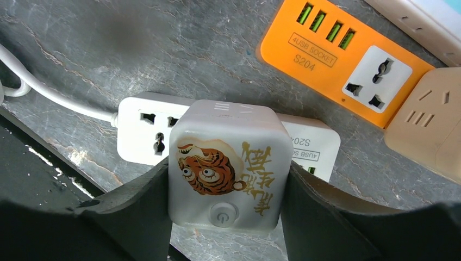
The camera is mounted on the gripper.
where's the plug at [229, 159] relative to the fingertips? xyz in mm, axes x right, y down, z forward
(1, -5, -45)
